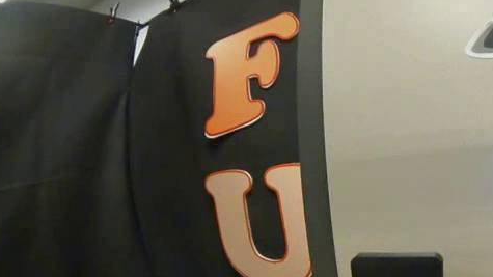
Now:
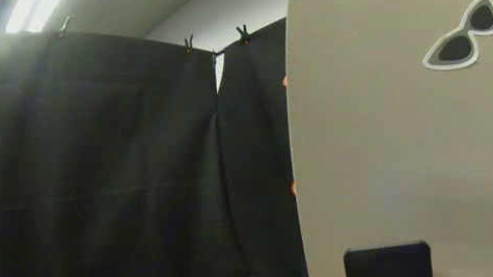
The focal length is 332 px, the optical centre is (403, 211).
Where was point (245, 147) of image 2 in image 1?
[153, 132]
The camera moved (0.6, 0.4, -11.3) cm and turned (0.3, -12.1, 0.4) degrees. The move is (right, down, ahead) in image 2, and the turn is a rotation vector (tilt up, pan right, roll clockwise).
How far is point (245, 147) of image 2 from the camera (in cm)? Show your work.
Same point in image 1: (153, 132)
Lens distortion: too large to triangulate
Depth by eye ≈ 61.8 cm
